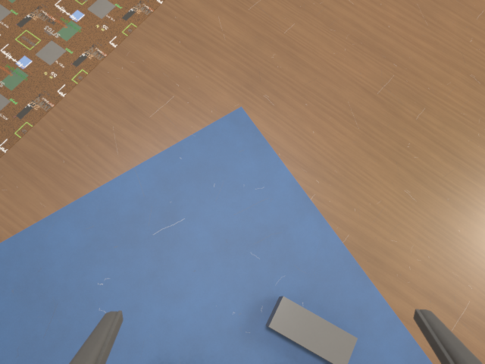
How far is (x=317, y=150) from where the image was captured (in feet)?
1.425

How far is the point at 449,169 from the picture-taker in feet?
1.459

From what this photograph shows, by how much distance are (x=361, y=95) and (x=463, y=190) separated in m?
0.165

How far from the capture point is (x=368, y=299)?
1.269 ft

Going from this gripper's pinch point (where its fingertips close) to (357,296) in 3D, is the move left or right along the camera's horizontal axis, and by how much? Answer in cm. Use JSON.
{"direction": "right", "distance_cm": 11.1}

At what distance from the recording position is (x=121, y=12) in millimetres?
1432

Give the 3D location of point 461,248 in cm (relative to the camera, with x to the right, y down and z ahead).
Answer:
(24.5, 7.4, 41.6)

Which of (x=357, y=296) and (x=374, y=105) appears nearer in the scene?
(x=357, y=296)

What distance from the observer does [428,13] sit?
0.518 m

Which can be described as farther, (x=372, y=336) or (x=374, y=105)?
(x=374, y=105)

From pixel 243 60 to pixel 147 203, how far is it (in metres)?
0.214

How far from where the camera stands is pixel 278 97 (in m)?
0.451

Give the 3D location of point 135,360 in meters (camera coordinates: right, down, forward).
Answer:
(-0.100, 0.167, 0.347)

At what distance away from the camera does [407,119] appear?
461mm

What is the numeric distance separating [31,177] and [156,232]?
14.4 centimetres

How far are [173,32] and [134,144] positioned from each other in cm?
15.6

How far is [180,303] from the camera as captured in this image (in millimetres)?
367

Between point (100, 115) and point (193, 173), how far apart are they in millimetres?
126

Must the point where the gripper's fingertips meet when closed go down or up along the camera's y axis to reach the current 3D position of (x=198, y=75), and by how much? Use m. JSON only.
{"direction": "up", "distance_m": 0.174}

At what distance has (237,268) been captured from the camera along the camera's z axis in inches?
15.07

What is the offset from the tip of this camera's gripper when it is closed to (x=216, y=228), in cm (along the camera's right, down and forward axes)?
(-3.7, 0.4, 26.5)

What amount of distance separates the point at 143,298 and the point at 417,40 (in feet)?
1.553

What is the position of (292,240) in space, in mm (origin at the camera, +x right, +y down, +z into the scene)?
(53, 63, 398)

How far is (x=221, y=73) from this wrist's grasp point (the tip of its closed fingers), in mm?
372
